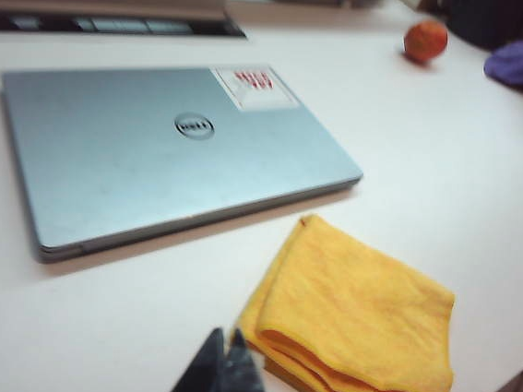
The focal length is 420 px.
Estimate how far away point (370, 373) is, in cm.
29.4
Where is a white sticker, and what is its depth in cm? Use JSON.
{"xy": [253, 88], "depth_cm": 52.5}
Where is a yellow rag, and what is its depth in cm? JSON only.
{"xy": [345, 321], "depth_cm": 32.7}
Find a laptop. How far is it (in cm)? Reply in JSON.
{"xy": [132, 155], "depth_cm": 38.0}
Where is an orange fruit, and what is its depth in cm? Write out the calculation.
Pixel: (424, 40)
Edges: (418, 24), (433, 57)
Apparent span = sqrt((433 - 418)^2 + (57 - 24)^2) = 36 px
Actual span: about 6.6 cm
Distance = focal length * actual span / apparent span = 420 * 6.6 / 36 = 77.0 cm
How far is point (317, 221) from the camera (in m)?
0.39
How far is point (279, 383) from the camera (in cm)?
29.4
